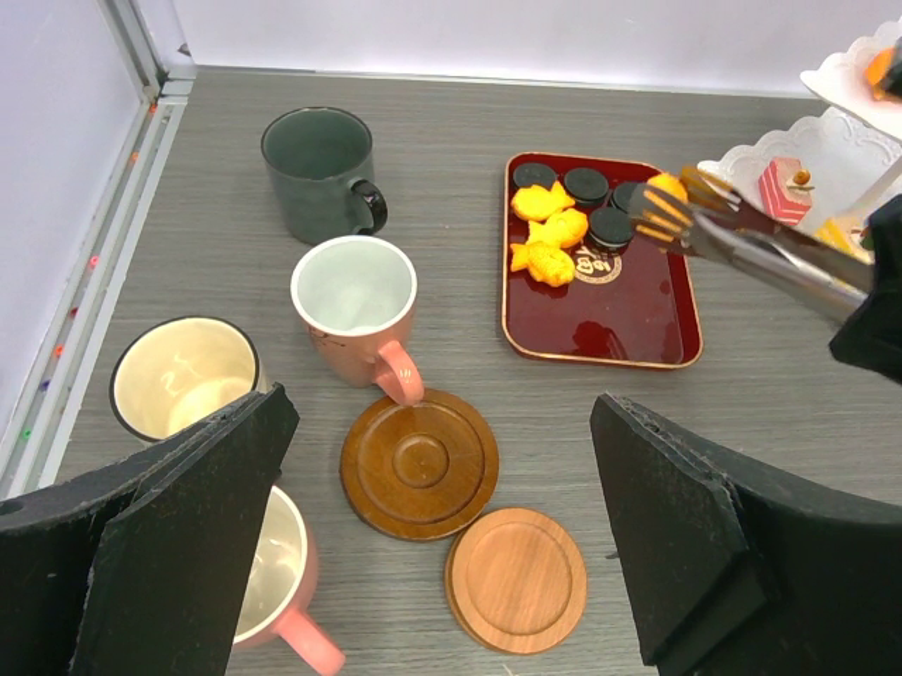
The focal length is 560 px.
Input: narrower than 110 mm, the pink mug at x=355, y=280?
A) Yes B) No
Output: A
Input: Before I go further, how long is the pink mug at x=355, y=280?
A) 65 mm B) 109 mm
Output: B
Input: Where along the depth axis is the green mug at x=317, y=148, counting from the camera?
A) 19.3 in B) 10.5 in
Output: A
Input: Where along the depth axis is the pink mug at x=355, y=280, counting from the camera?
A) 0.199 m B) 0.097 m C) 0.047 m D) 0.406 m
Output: D
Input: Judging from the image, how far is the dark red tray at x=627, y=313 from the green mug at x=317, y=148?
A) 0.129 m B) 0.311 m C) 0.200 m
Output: B
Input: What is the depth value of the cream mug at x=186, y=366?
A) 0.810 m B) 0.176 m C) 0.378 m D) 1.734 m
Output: C
